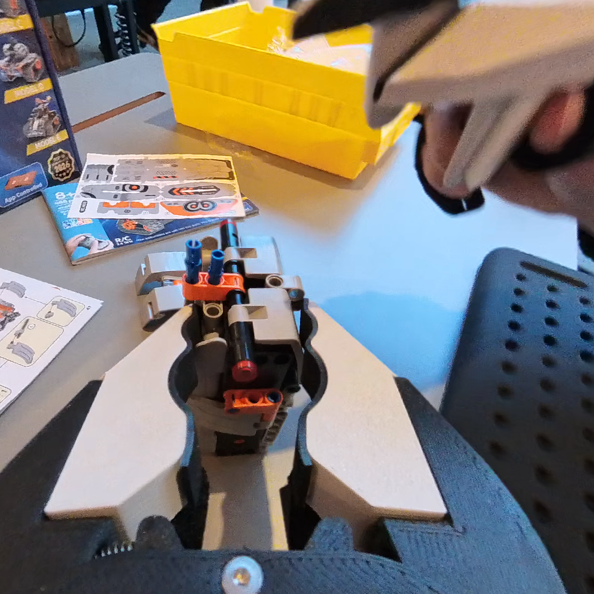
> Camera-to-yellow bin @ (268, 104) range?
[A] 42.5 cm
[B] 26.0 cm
A
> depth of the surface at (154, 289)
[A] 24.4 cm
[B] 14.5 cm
A
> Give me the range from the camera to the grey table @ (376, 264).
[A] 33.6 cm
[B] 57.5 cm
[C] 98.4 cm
A
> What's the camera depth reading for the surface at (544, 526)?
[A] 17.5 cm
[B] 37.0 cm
A
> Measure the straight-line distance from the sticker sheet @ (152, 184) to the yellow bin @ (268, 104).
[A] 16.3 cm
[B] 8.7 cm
A
